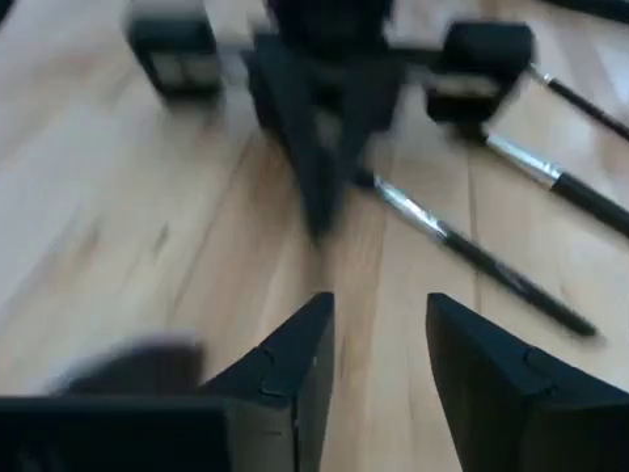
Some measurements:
Give the depth of the spot at pixel column 404, row 433 relative to the camera.
around 144 millimeters

closest to cam between the spot at pixel column 392, row 275 and the spot at pixel column 514, row 213?
the spot at pixel column 392, row 275

Depth reading at the spot at pixel column 98, row 30?
around 277 millimeters

The spot at pixel column 194, row 184 is how far from the camera?
around 205 millimeters

distance from camera to the spot at pixel column 399, row 404?
around 150 millimeters

What distance is the spot at pixel column 74, row 302 from the camera at?
around 160 millimeters

